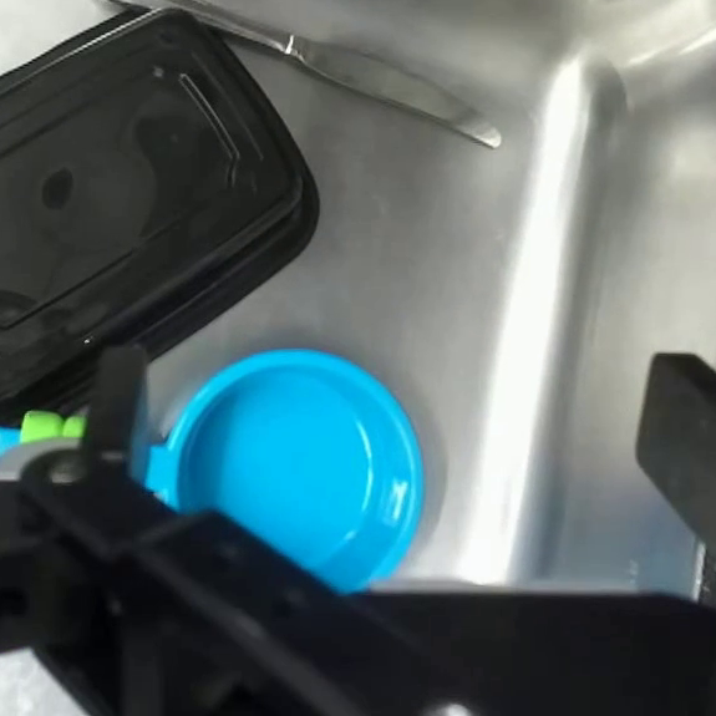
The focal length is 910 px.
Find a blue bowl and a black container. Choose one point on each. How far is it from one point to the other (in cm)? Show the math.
Blue bowl: pixel (294, 462), depth ≈ 43.9 cm
Black container: pixel (70, 219), depth ≈ 38.3 cm
Difference in the image plane ≈ 15.0 cm
Depth difference = 43.9 − 38.3 = 5.6 cm
Total distance = √(difference in the image plane² + depth difference²) = √(15.0² + 5.6²) = 16.0 cm
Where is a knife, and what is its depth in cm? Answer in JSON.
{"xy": [294, 49], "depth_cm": 45.7}
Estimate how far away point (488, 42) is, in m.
0.474
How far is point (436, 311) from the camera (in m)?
0.461
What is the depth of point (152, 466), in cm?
38.6
